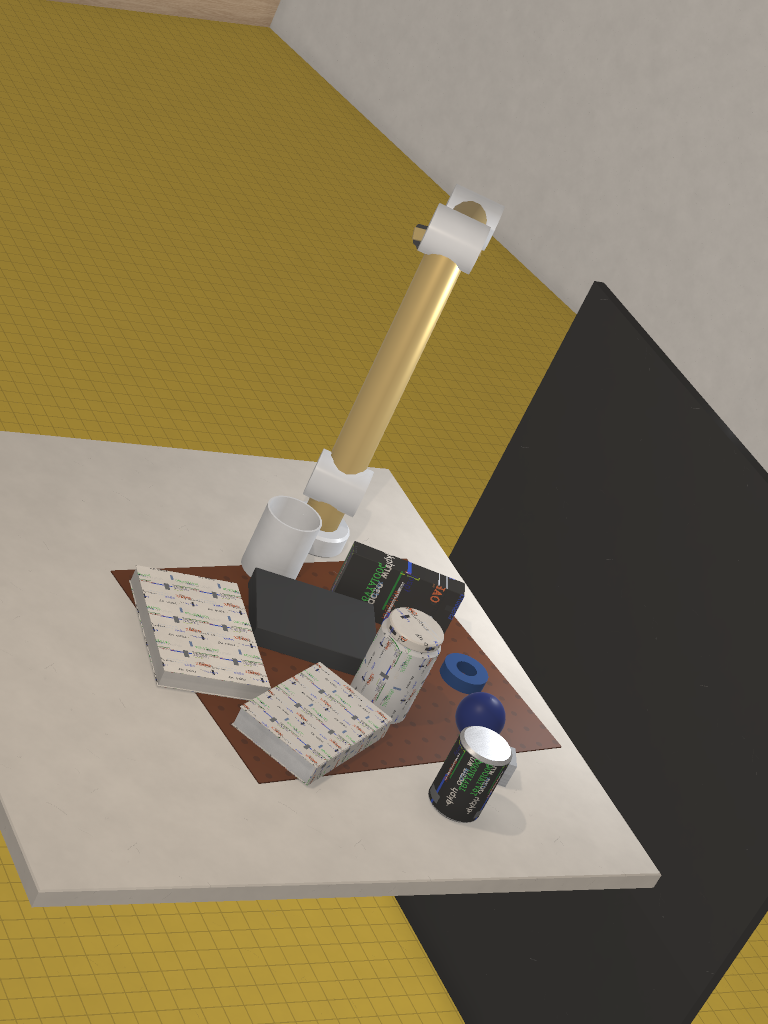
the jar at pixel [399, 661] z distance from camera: 2.95 m
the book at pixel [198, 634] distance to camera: 2.96 m
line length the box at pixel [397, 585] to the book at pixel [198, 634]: 0.35 m
